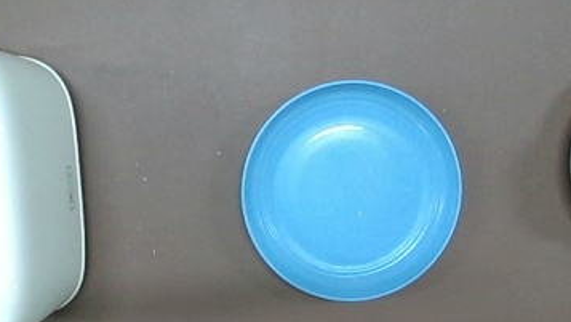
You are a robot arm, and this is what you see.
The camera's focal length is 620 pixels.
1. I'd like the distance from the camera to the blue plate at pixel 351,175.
approx. 57.2 cm
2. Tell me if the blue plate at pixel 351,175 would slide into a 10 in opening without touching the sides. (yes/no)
yes
